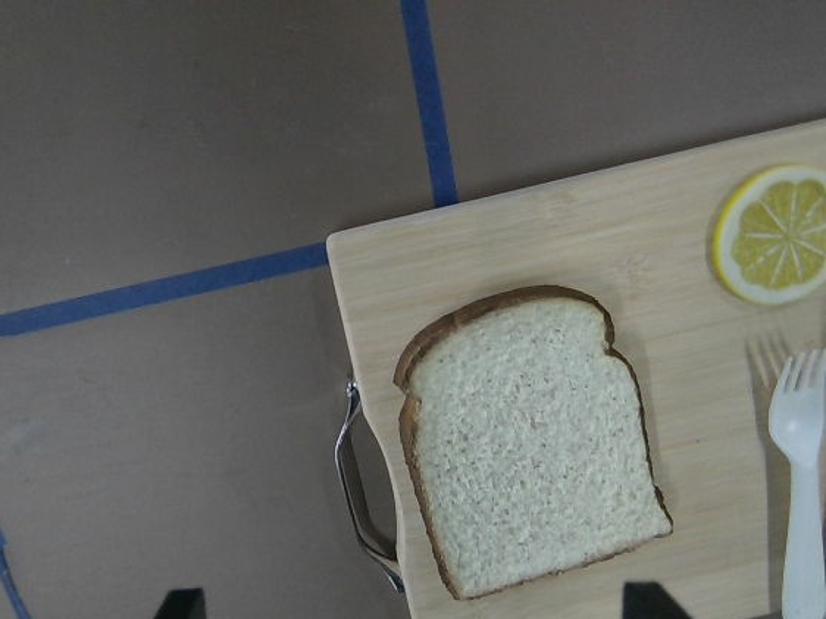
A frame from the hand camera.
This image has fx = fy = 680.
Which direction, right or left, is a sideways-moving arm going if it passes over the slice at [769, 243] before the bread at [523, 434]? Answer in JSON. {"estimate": "left"}
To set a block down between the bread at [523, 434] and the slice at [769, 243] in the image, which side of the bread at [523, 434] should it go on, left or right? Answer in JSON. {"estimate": "right"}
